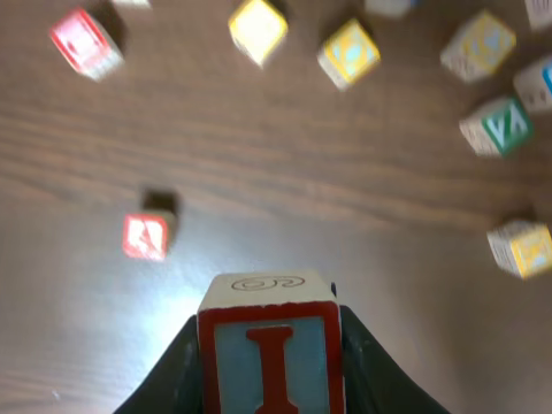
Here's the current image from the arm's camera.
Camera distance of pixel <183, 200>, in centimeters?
Roughly 30.2 centimeters

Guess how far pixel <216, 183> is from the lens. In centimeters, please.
Roughly 30.1 centimeters

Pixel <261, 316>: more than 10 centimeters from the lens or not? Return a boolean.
False

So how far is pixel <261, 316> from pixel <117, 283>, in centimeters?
Roughly 26.8 centimeters

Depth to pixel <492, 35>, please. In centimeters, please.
Roughly 26.4 centimeters

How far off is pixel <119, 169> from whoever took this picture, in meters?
Roughly 0.295 meters

